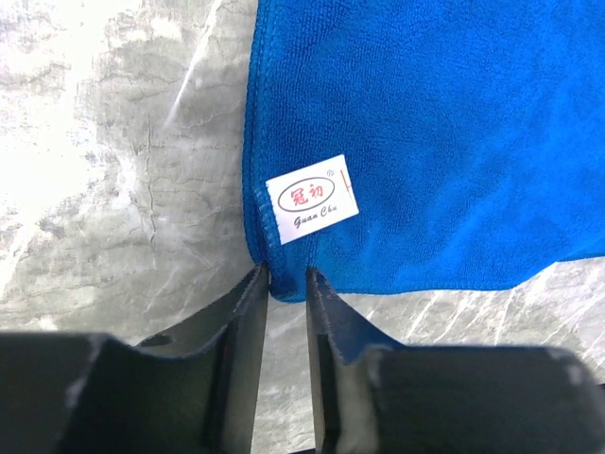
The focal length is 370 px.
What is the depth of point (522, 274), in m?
0.224
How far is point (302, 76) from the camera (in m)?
0.137
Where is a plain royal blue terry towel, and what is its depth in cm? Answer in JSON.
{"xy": [460, 109], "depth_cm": 16.6}
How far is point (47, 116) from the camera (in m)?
0.117
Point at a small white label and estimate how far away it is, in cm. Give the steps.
Location: (312, 198)
Endpoints: (274, 212), (351, 185)
Size in pixels = sqrt((351 - 274)^2 + (212 - 185)^2) = 82 px
Physical size ≈ 3.6 cm
Distance = focal length * physical size / size in pixels = 370 * 3.6 / 82 = 16.2 cm
